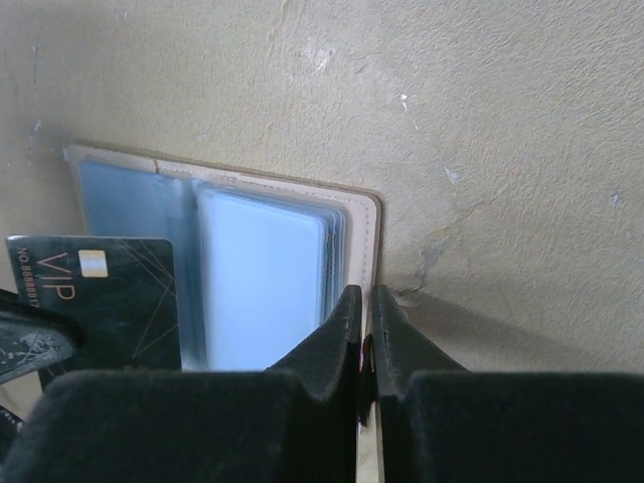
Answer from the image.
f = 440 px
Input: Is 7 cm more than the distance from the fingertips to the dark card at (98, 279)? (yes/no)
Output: No.
